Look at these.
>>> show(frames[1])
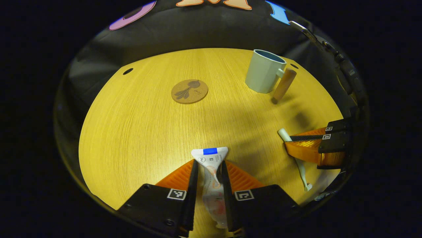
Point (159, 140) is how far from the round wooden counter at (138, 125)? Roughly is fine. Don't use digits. seven centimetres
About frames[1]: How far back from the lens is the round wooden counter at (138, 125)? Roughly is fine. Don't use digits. eighteen centimetres
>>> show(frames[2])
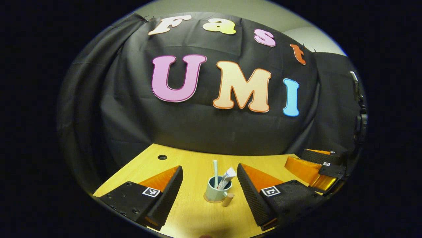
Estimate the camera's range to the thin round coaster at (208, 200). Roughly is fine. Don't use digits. twenty-nine centimetres
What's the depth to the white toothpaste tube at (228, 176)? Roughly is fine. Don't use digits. twenty-six centimetres
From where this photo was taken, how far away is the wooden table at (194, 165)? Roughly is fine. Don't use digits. fifty-one centimetres
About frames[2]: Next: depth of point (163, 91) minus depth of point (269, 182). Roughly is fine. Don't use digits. forty-four centimetres
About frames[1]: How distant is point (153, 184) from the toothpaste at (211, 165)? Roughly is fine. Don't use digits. eleven centimetres
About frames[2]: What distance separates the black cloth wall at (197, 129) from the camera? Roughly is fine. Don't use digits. sixty centimetres
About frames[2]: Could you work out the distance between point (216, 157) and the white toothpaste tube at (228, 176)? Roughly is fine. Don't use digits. thirty-six centimetres
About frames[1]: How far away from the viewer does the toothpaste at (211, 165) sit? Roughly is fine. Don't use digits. thirteen centimetres
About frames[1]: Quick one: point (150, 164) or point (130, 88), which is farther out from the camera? point (130, 88)
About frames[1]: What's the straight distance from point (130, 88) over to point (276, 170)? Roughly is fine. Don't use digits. forty-four centimetres
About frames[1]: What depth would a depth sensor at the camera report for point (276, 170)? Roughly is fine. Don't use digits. fourteen centimetres
